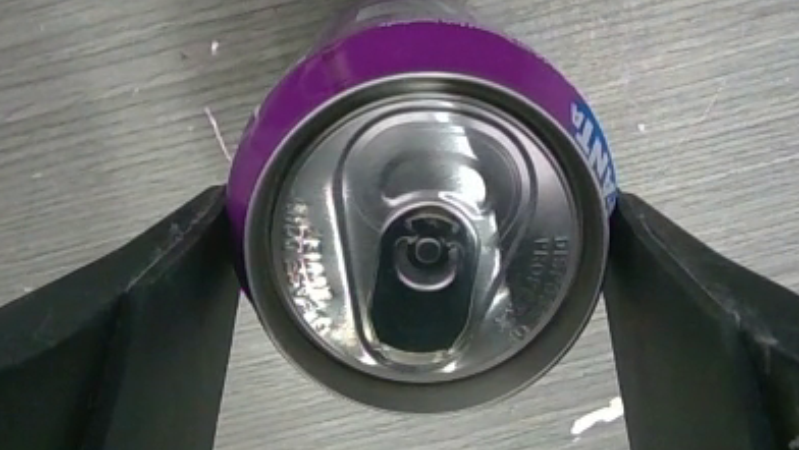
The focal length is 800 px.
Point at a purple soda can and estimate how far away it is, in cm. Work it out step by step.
Location: (424, 176)
Opposite edges: (314, 378), (532, 51)
Size in pixels = sqrt((532 - 314)^2 + (378 - 51)^2) = 393 px
Real size: about 6.1 cm
Distance from the camera = focal length * real size / size in pixels = 800 * 6.1 / 393 = 12.4 cm
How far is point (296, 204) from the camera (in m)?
0.120
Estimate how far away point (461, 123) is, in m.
0.118
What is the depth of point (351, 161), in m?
0.119
